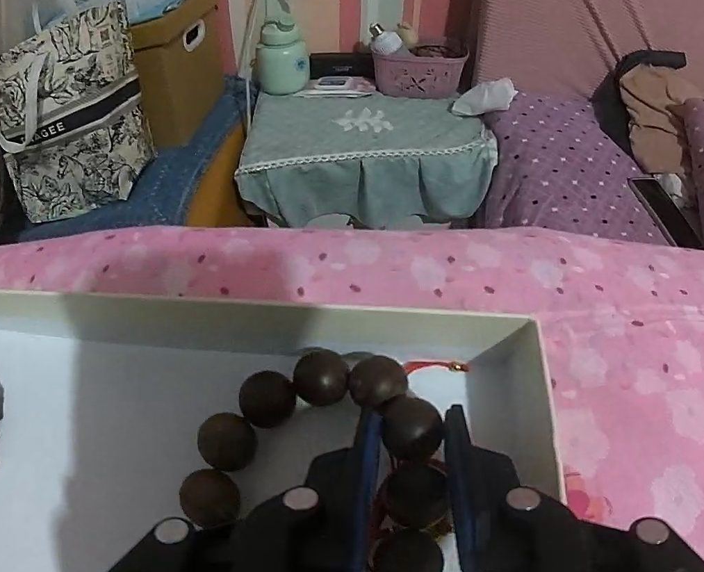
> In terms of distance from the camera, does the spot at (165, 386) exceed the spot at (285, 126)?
no
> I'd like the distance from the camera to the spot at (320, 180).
around 28.7 inches
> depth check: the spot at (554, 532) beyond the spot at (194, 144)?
no
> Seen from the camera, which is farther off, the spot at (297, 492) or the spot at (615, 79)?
the spot at (615, 79)
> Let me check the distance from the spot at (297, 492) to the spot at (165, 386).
around 3.8 inches
